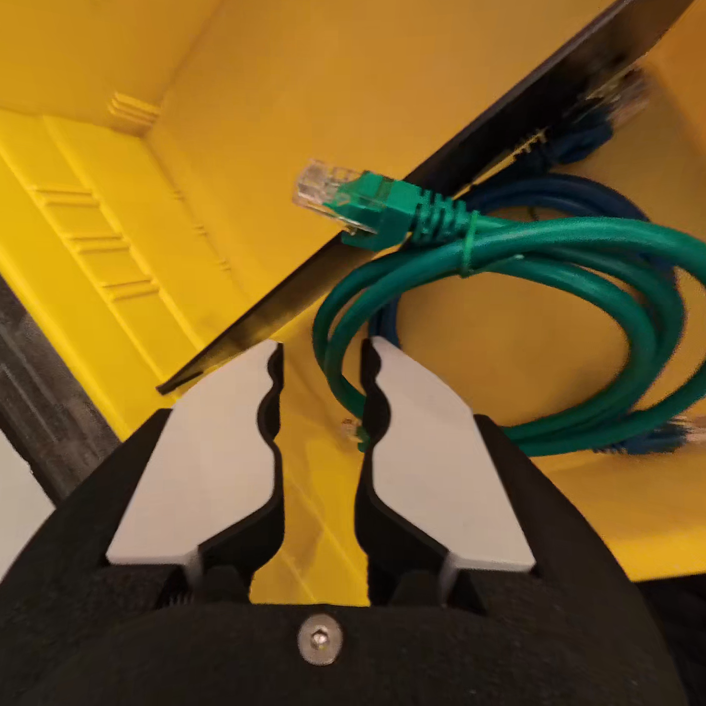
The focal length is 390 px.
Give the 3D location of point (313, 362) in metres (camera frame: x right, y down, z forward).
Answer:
(-0.024, 0.006, 0.216)

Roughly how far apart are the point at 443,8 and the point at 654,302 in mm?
129

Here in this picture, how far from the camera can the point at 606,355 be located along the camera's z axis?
0.163m

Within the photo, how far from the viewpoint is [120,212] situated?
17.5 cm

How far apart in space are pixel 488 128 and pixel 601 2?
92 mm

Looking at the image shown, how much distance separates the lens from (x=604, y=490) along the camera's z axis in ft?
0.527

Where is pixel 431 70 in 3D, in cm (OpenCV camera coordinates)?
(2.9, -10.8, 15.6)

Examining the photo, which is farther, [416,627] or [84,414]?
[84,414]

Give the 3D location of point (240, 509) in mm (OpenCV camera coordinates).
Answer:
(-21, 29, 67)

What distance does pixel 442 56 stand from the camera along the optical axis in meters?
0.154

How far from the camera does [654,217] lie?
148mm

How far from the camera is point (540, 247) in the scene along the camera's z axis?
0.088 m

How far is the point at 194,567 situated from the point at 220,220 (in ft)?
0.628

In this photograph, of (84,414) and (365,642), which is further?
(84,414)

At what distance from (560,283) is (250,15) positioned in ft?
0.592

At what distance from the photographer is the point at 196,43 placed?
7.29 inches

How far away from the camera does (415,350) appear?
0.192 meters

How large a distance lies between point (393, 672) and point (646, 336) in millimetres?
100

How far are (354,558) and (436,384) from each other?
126 millimetres

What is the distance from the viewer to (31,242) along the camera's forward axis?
13.9 centimetres
